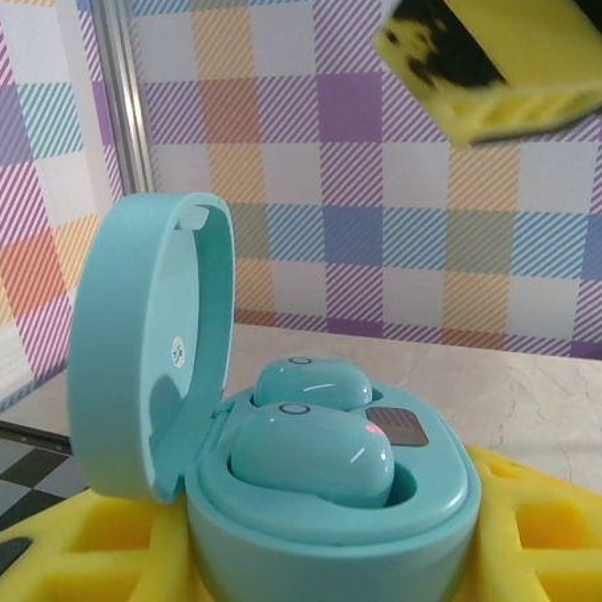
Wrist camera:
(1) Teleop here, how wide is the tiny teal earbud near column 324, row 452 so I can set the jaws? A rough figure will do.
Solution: about 1 cm
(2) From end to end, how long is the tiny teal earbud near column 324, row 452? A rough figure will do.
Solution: about 2 cm
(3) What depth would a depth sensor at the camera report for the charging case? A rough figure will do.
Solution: about 5 cm
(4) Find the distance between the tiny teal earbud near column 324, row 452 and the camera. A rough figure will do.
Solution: about 6 cm
